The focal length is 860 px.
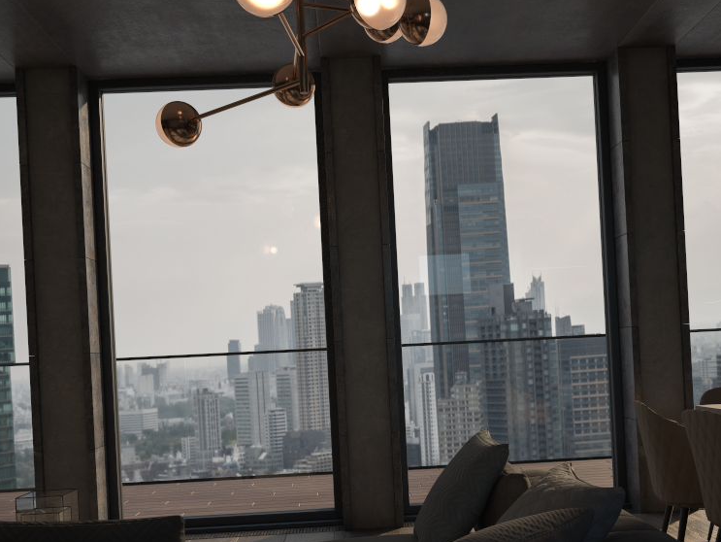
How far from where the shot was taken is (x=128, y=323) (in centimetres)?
572

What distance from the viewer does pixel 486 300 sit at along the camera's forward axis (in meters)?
5.77

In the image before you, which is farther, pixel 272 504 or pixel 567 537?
pixel 272 504

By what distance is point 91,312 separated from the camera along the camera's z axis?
5.49 metres

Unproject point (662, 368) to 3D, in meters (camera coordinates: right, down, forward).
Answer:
(1.96, 0.63, 5.47)

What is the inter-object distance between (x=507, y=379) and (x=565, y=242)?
1.01 metres

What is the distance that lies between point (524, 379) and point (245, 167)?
234 cm

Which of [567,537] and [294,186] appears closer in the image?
[567,537]

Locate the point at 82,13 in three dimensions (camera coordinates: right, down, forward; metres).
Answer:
(-1.48, -1.37, 4.79)

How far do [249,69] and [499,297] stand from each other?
223cm

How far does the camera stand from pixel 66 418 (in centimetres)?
539

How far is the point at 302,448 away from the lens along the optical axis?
5650mm

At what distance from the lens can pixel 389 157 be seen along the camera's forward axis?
19.1 feet

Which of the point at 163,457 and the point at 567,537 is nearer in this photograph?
the point at 567,537

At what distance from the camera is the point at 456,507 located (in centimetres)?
285

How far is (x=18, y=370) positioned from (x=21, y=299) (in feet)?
1.53

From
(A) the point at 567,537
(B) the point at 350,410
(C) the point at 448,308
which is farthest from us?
(C) the point at 448,308

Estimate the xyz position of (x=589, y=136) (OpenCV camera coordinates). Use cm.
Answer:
(156, -91, 589)

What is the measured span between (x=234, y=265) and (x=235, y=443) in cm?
118

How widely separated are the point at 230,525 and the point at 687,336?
3216 mm

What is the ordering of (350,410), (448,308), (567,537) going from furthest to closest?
(448,308) → (350,410) → (567,537)

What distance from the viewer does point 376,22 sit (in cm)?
287

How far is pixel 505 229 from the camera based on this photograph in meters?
5.81
